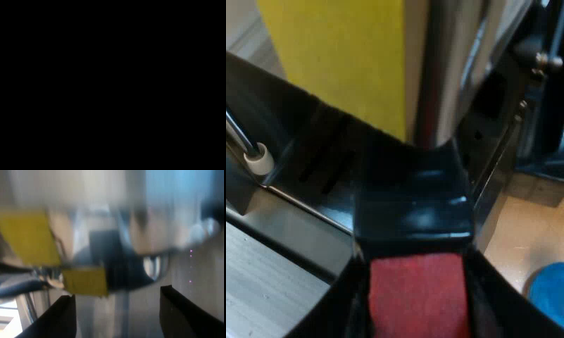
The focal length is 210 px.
The point at column 5, row 319 has a depth from the camera of 33.1 cm.
